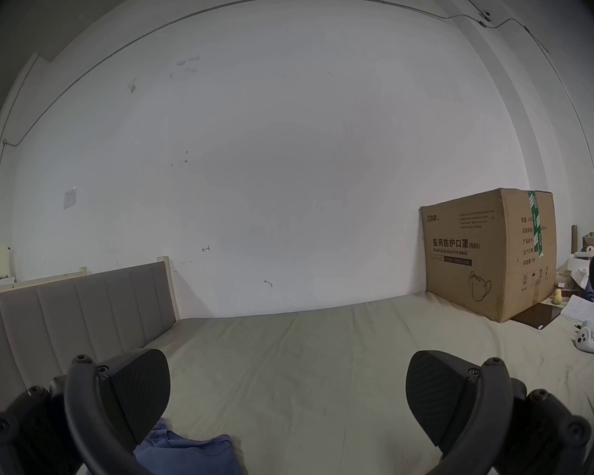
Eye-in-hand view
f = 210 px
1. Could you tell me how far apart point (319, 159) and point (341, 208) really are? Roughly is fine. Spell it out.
twelve inches
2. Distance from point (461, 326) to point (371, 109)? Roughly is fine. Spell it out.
forty-nine inches
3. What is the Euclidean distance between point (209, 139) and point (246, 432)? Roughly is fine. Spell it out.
fifty-four inches
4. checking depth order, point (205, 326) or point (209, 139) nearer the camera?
point (205, 326)
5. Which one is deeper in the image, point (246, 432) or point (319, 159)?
point (319, 159)
